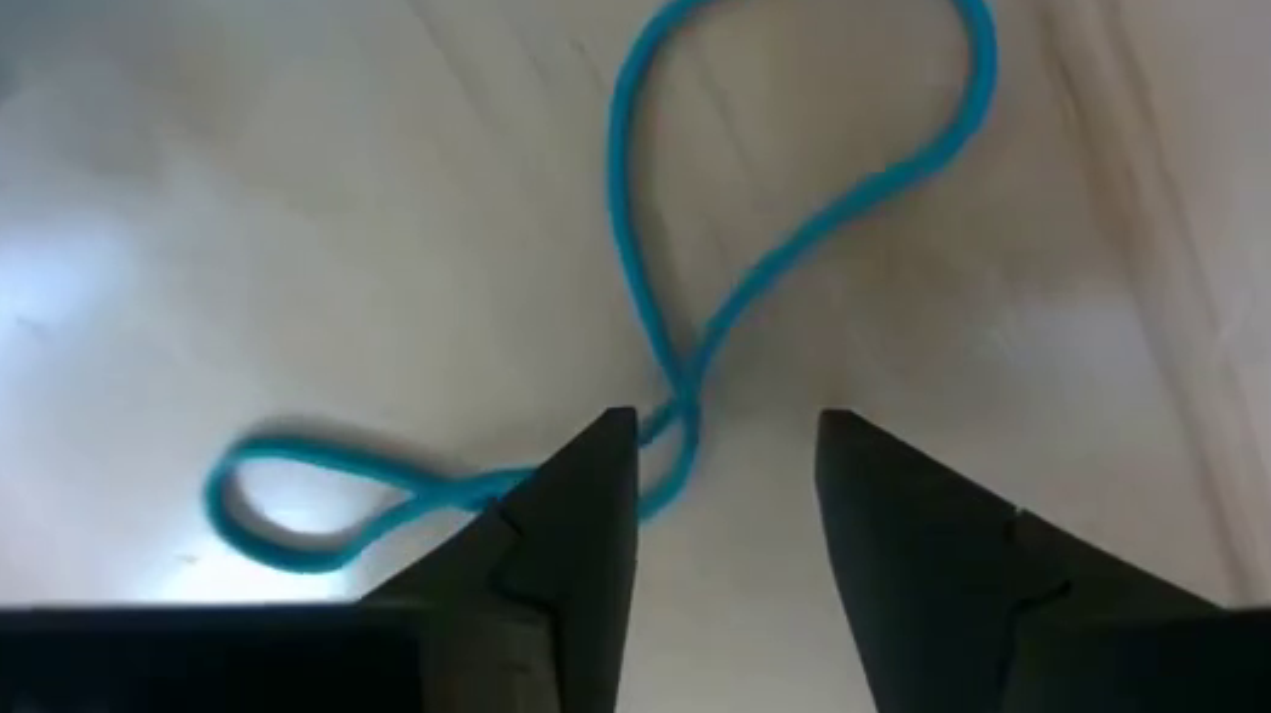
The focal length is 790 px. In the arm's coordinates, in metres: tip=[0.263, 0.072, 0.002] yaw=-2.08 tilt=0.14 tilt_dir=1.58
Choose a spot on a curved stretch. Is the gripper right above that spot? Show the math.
Curved stretch: at (435, 491)
Where the gripper would land: (734, 415)
Gap right in the picture: about -0.047 m
Gap up in the picture: about -0.015 m
Picture right, in the arm's axes = (cos(yaw), sin(yaw)) = (cos(-2.08), sin(-2.08)) = (-0.487, -0.873)
Picture up, in the arm's axes = (-sin(yaw), cos(yaw)) = (0.873, -0.487)
Move = gap right * picture right + gap up * picture up = -0.047 * (-0.487, -0.873) + (-0.015) * (0.873, -0.487) = (0.010, 0.048) m
Goal = tip + move = (0.263, 0.072) + (0.010, 0.048) = (0.273, 0.120) m
Length of the move = sqrt(0.010^2 + 0.048^2) = 0.049 m
Lined up (within 0.02 m)? 0.049 >= 0.02, so no
